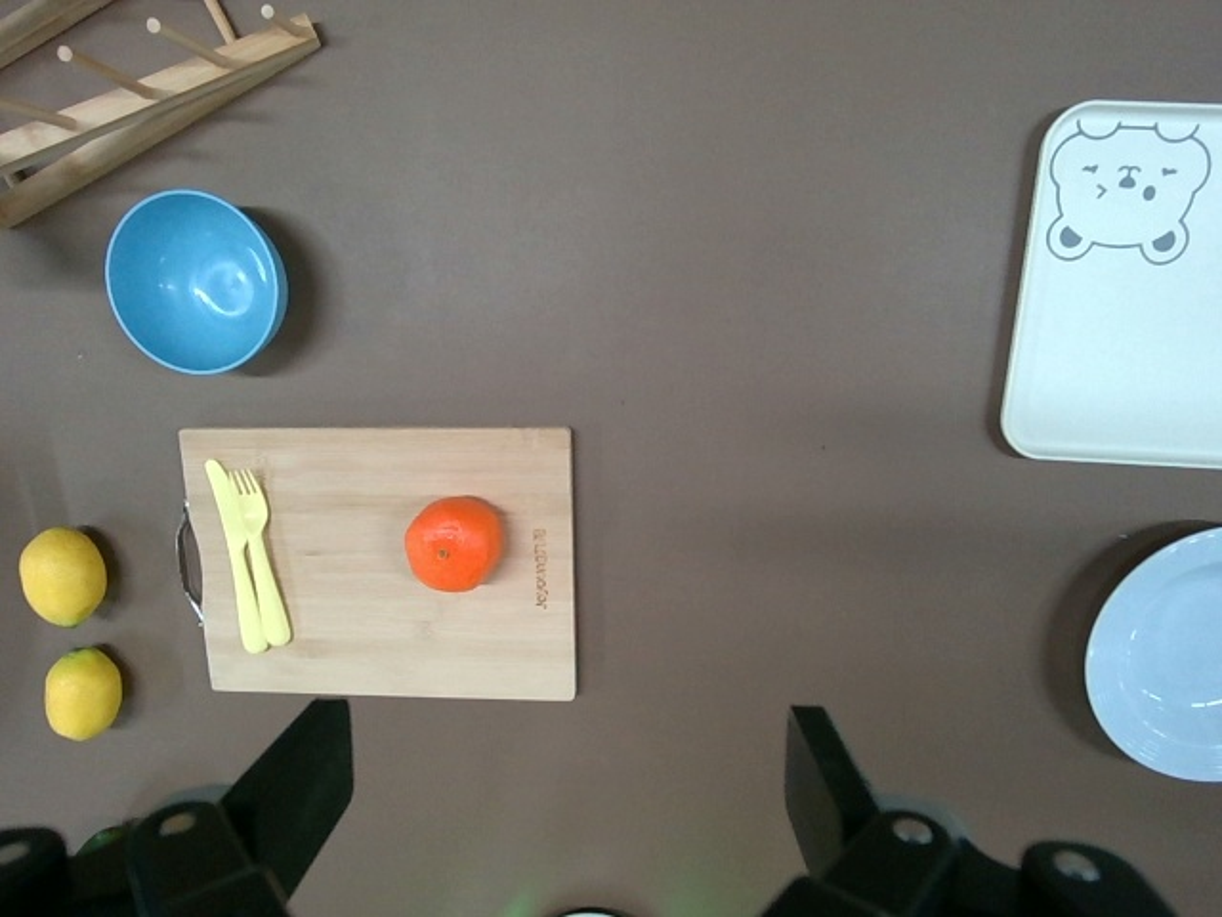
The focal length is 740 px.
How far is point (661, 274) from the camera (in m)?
0.583
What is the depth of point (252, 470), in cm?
61.9
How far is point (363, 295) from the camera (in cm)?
59.9
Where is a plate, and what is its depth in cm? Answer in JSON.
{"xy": [1156, 639], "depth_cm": 60.4}
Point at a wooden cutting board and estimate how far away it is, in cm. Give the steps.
Pixel: (375, 631)
Edge pixels: (201, 563), (571, 563)
Span in pixels = 571 - 201 = 370 px
True span ≈ 32.3 cm
Depth = focal length · true span / span in pixels = 740 · 32.3 / 370 = 64.6 cm
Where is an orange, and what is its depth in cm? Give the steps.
Pixel: (455, 535)
Edge pixels: (405, 544), (503, 544)
Span in pixels = 503 - 405 = 98 px
True span ≈ 7.4 cm
Depth = focal length · true span / span in pixels = 740 · 7.4 / 98 = 55.9 cm
